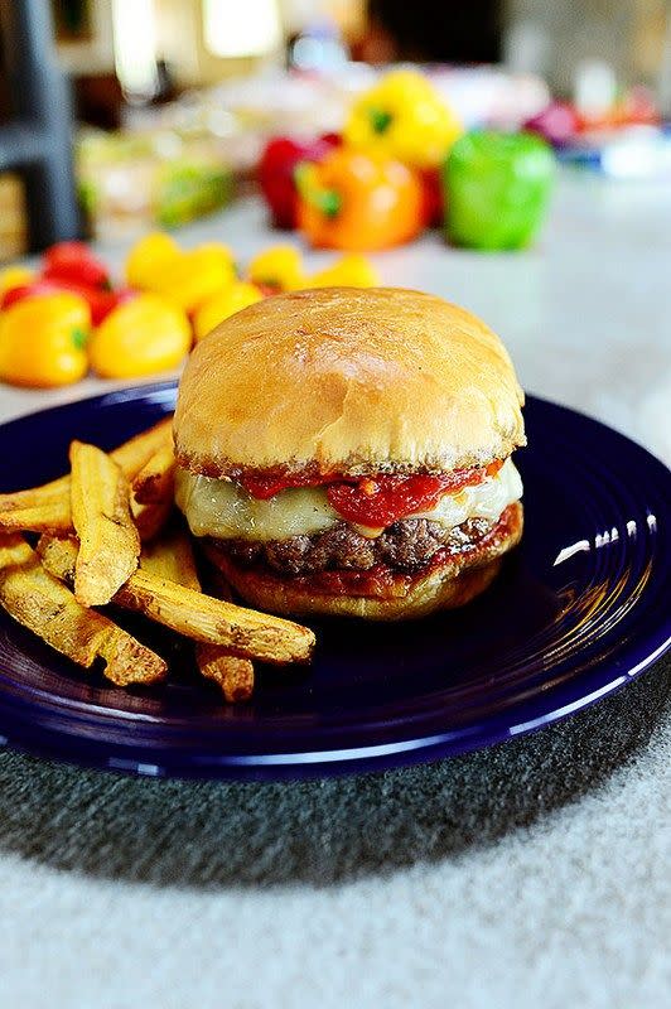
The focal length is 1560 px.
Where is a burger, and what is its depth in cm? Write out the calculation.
Location: (351, 452)
Edge pixels: (177, 411), (520, 492)
Size in the image = √((520 − 177)² + (492 − 411)²) = 352 px
Real size ≈ 11.2 cm
Depth = focal length × real size ÷ size in the image = 1560 × 11.2 ÷ 352 = 49.6 cm
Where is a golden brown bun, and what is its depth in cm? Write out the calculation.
Location: (348, 386)
Edge pixels: (179, 394), (515, 381)
Size in the image = √((515 − 179)² + (394 − 381)²) = 336 px
Real size ≈ 10.5 cm
Depth = focal length × real size ÷ size in the image = 1560 × 10.5 ÷ 336 = 48.8 cm
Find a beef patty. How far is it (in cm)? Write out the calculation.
Location: (358, 549)
Edge pixels: (220, 549), (490, 529)
Size in the image = √((490 − 220)² + (549 − 529)²) = 271 px
Real size ≈ 8.6 cm
Depth = focal length × real size ÷ size in the image = 1560 × 8.6 ÷ 271 = 49.5 cm
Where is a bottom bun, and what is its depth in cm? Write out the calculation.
Location: (379, 607)
Edge pixels: (242, 597), (497, 571)
Size in the image = √((497 − 242)² + (597 − 571)²) = 256 px
Real size ≈ 8.2 cm
Depth = focal length × real size ÷ size in the image = 1560 × 8.2 ÷ 256 = 50.0 cm
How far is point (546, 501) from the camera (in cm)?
56.4
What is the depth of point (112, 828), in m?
0.427
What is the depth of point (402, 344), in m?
0.494
